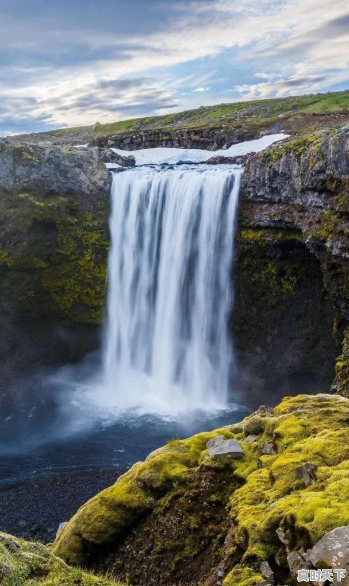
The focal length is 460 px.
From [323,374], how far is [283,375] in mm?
2389

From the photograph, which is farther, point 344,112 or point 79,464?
point 344,112

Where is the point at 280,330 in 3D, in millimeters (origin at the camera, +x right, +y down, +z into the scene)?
(6374, 2257, 27594)

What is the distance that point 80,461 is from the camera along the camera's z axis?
22.5m

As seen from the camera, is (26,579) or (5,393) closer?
(26,579)

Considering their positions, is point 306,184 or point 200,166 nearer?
point 306,184

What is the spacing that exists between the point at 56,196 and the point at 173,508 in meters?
25.2

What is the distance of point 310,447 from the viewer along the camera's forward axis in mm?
8297

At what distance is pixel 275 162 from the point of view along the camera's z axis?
2447cm

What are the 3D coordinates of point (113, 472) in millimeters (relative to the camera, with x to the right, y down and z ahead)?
(-2806, 8274, 21203)

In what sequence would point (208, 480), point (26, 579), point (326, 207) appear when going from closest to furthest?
1. point (26, 579)
2. point (208, 480)
3. point (326, 207)

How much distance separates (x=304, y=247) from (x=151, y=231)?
393 inches

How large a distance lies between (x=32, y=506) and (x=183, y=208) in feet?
59.1

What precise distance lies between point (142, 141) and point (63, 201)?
26.9 meters

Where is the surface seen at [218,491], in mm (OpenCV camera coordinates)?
(827, 3711, 8602)

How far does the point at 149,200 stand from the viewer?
29.8 meters

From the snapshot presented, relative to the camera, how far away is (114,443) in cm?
2362

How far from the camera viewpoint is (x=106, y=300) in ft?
106

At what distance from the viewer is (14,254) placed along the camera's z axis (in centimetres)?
2995

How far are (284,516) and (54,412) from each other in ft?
77.9

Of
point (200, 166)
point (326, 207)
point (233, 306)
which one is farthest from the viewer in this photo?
point (200, 166)

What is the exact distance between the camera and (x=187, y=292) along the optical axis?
29656 mm

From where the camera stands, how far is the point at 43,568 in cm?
588
